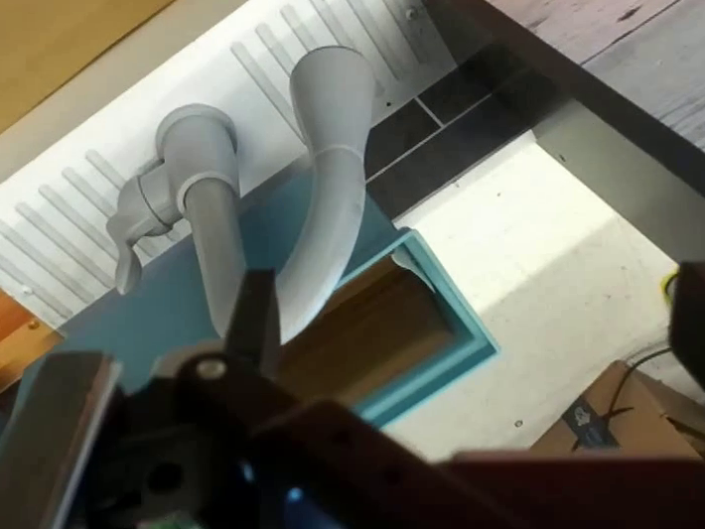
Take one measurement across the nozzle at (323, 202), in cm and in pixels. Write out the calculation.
Real size ≈ 10.7 cm
Opposite edges: (315, 316), (336, 48)
Apparent size = √((336 - 315)² + (316 - 48)²) = 269 px
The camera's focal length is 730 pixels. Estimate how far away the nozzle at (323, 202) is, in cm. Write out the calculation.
Depth = focal length · real size / apparent size = 730 · 10.7 / 269 = 29.0 cm
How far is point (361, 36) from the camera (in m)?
0.446
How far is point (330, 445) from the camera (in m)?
0.089
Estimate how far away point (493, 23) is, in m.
0.345
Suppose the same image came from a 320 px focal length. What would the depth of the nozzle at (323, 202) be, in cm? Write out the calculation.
Depth = focal length · real size / apparent size = 320 · 10.7 / 269 = 12.7 cm
